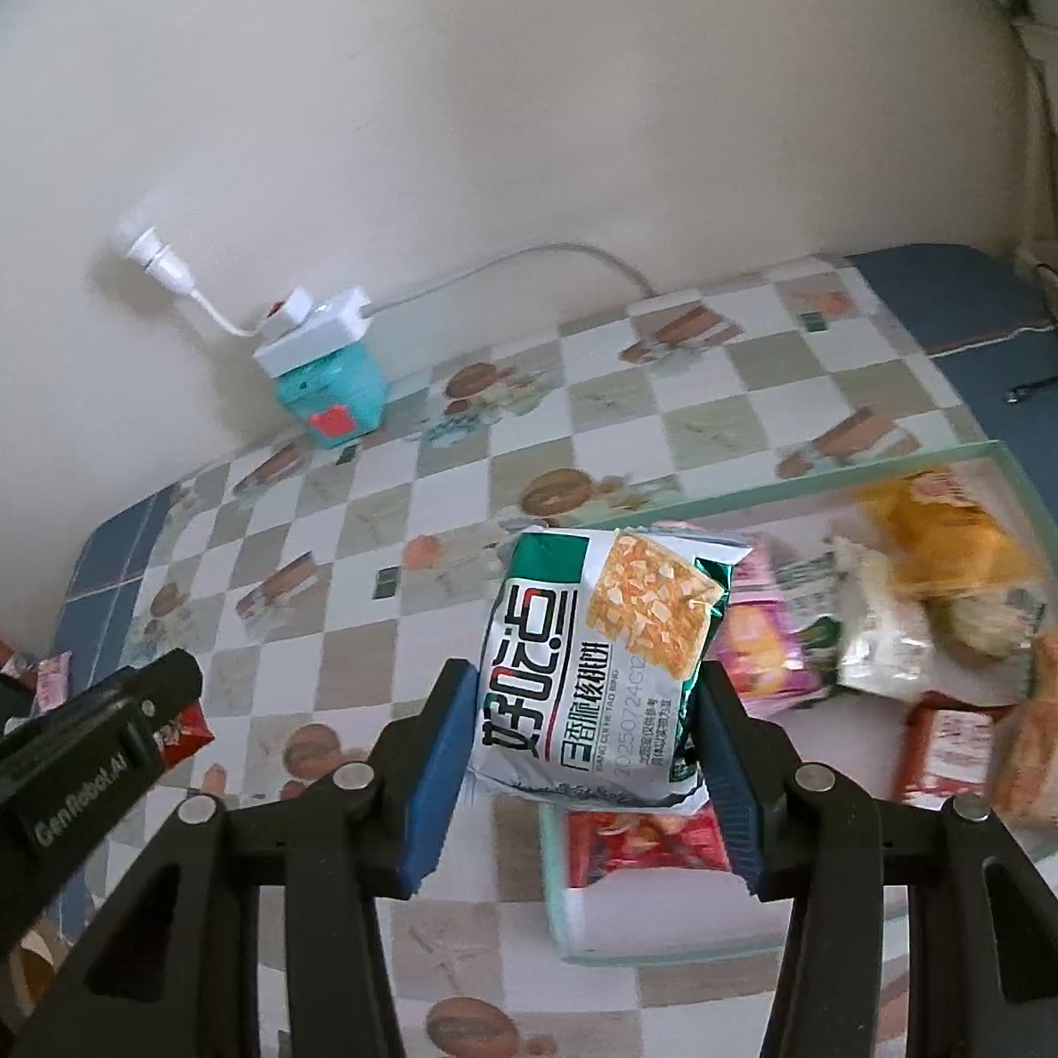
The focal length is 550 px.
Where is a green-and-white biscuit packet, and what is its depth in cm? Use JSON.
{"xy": [612, 658], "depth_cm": 11.7}
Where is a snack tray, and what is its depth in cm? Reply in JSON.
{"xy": [1040, 522], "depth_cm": 23.0}
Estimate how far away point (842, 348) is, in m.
0.380
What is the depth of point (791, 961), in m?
0.045
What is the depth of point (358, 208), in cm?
38.2
